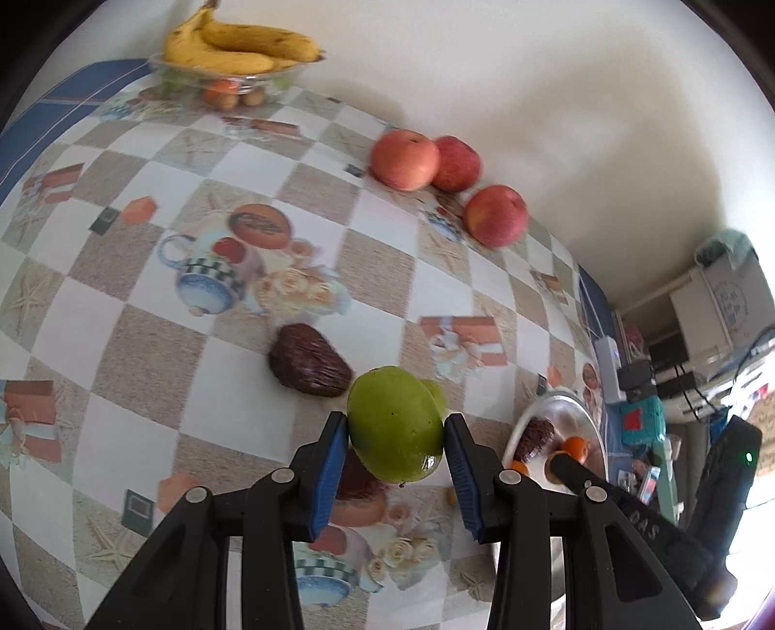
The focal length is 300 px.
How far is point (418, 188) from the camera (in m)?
0.29
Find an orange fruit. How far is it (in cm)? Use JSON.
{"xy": [577, 447], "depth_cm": 26.6}
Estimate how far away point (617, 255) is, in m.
0.48
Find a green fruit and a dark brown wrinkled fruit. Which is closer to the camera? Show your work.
Green fruit: at (396, 427), depth: about 10.3 cm
Dark brown wrinkled fruit: at (302, 359), depth: about 15.3 cm
Depths: 10.3 < 15.3
Closer: green fruit
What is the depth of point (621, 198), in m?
0.37
